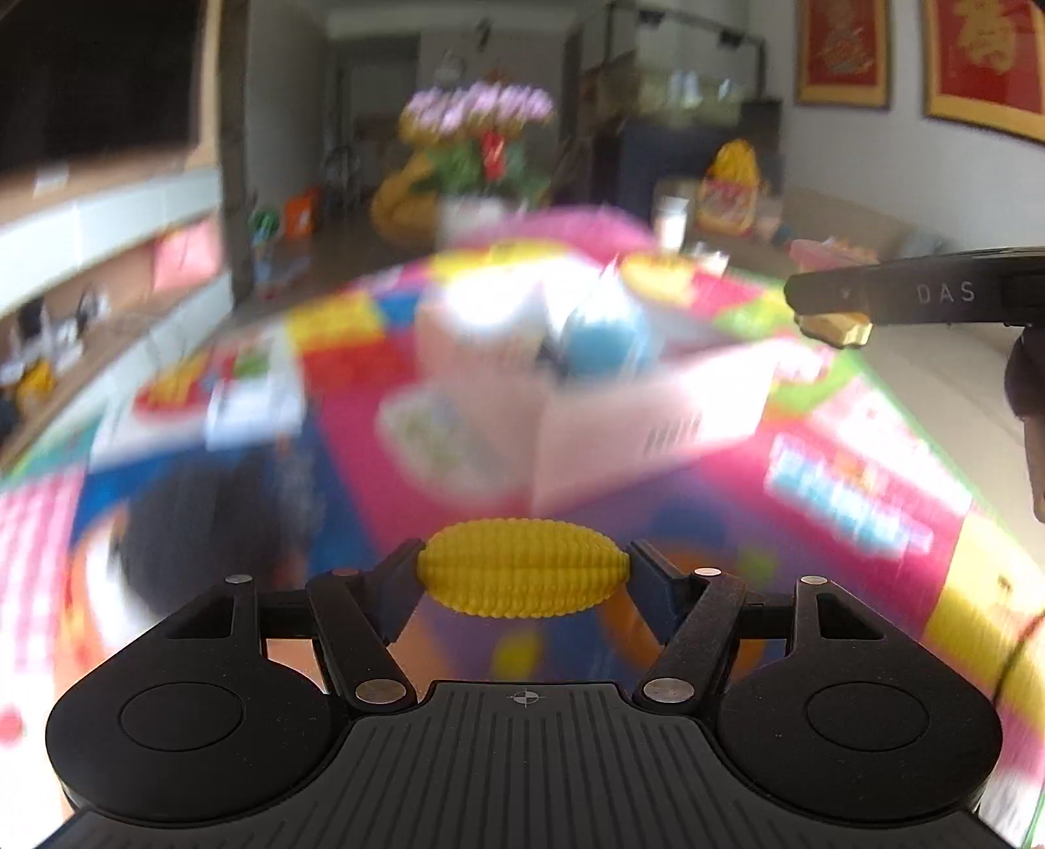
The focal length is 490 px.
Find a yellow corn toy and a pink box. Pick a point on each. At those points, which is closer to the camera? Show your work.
Yellow corn toy: at (524, 566), depth ≈ 12.7 cm
Pink box: at (626, 418), depth ≈ 26.1 cm
Comparison: 12.7 < 26.1
Answer: yellow corn toy
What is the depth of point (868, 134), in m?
1.45
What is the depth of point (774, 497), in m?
0.28
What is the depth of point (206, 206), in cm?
166.4
